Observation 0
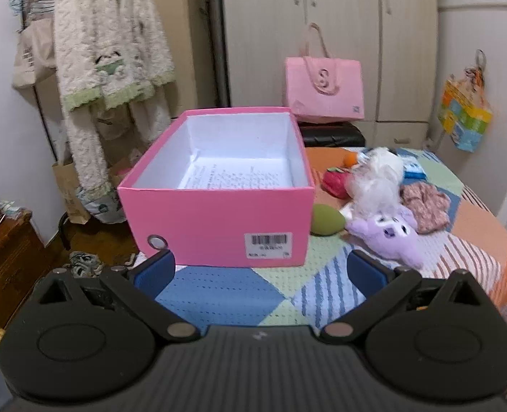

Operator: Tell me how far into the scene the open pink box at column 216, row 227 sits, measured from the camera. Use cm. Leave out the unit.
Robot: 27.8
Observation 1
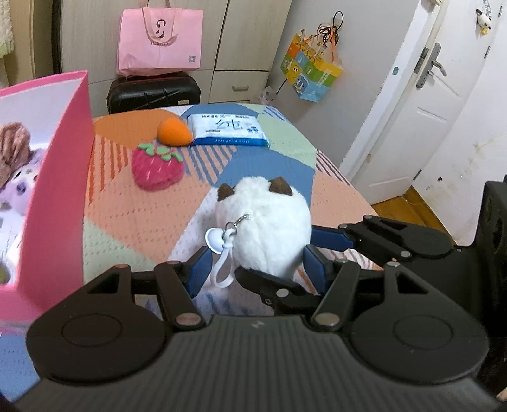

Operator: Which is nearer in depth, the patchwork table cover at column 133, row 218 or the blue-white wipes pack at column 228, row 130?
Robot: patchwork table cover
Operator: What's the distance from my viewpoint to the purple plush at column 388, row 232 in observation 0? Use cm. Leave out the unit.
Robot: 30.8
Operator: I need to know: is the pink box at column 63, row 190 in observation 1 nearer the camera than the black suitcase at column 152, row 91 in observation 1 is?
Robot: Yes
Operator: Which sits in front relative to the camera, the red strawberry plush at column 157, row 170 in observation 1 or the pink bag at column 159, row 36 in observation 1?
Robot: red strawberry plush
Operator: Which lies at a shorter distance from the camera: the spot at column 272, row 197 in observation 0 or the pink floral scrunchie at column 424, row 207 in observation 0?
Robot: spot at column 272, row 197 in observation 0
